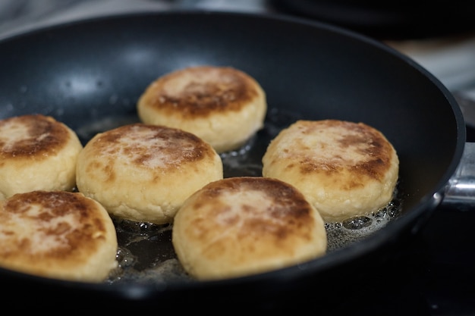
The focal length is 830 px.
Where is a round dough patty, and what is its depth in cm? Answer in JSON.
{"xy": [246, 228], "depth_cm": 36.8}
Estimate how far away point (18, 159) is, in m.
0.43
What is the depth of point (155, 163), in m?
0.42
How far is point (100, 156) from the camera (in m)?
0.43
